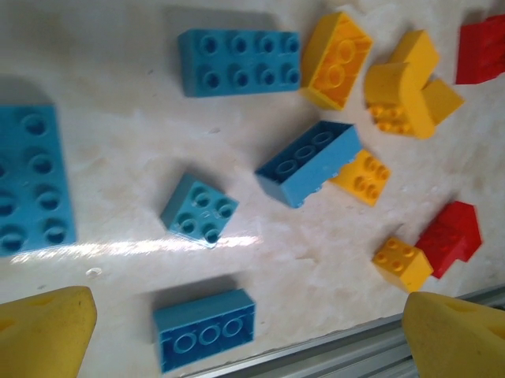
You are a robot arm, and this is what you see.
<question>Determine whether the small blue brick @ (197, 330) is narrower than 6.5 cm.</question>
<answer>Yes.</answer>
<question>When you look at this photo, can you tell me which of the two, the small blue brick @ (197, 330) or the larger blue lego @ (35, 208), is positioned farther away from the camera that took it? Tell me briefly.</question>
<answer>Probably the small blue brick.</answer>
<question>In the actual world, the larger blue lego @ (35, 208) is how far from the small blue brick @ (197, 330)? In centimeters, please. Roughly is fine. Tell me briefly.</question>
<answer>roughly 12 cm</answer>
<question>How long is the small blue brick @ (197, 330) in actual size? In centimeters, please. Roughly is fine. Tell me briefly.</question>
<answer>Somewhere around 6 cm.</answer>
